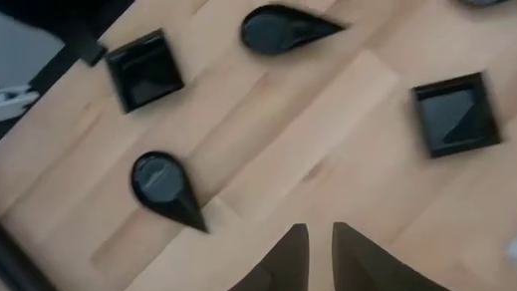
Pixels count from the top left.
Query: How much do the fingers need to go left or right to get in line with the square plate at [456, 113]? A rough figure will do.
Result: right: 0.13 metres
Query: Please find the distance between the teardrop plate at [163, 189] and the gripper's fingertips. A rough figure will do.
Result: 0.20 metres
Query: In gripper-forward terms, how far away is the square plate at [456, 113] from the tips? A rough figure will do.
Result: 0.17 metres
